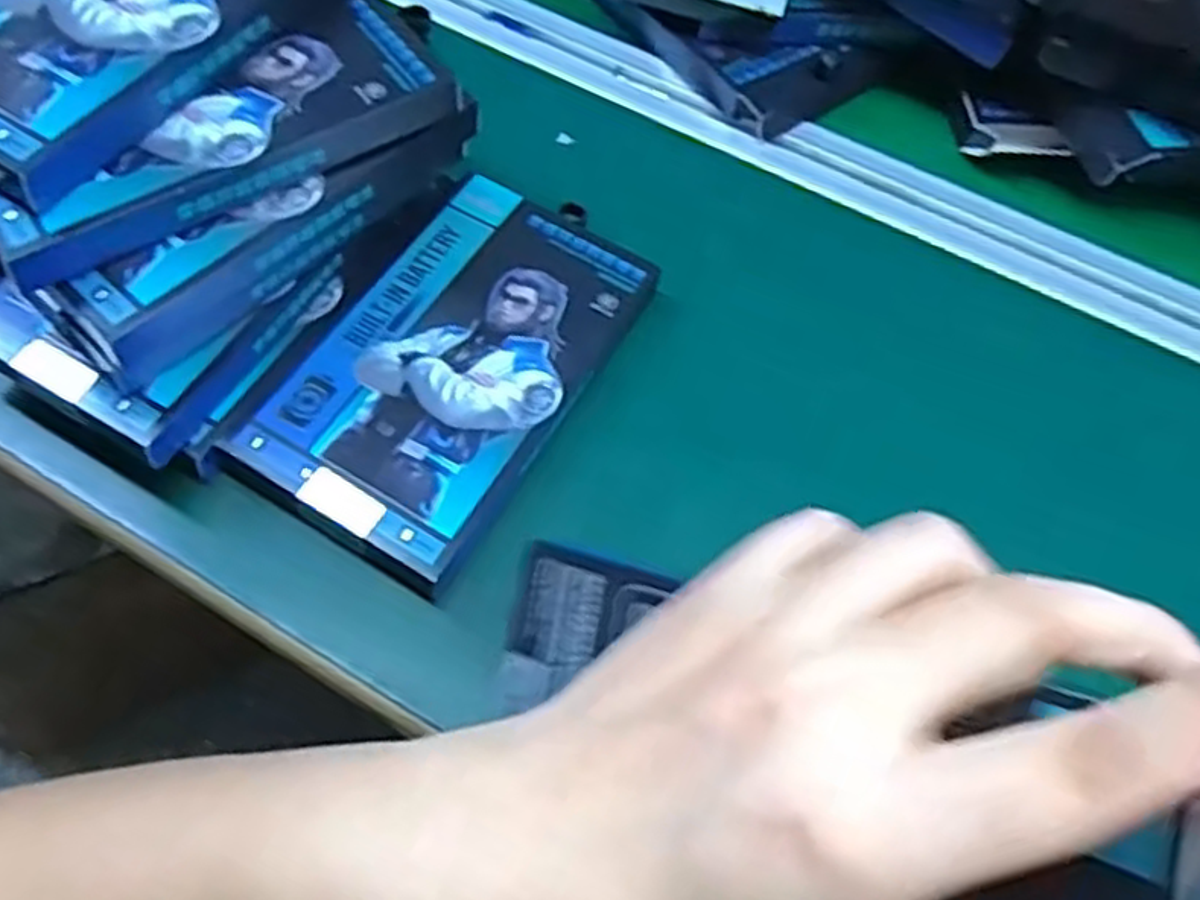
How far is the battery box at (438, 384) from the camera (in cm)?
37.5
